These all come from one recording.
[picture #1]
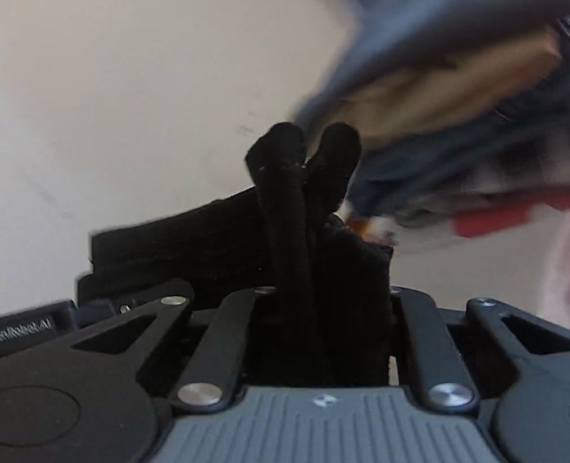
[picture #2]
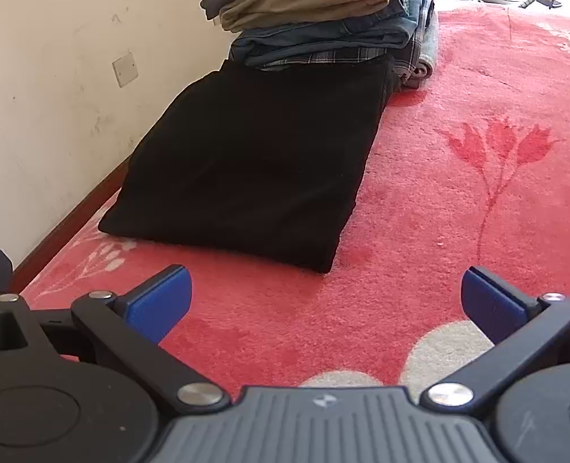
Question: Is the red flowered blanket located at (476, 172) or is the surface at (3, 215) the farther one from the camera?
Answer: The surface at (3, 215).

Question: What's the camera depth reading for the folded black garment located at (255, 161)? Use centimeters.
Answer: 38.0cm.

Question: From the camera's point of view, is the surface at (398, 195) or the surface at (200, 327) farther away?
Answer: The surface at (398, 195).

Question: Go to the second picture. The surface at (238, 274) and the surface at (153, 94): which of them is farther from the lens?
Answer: The surface at (153, 94).

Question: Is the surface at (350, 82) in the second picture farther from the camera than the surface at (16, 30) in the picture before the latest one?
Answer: No.

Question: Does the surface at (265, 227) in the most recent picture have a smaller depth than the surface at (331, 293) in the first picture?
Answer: No.

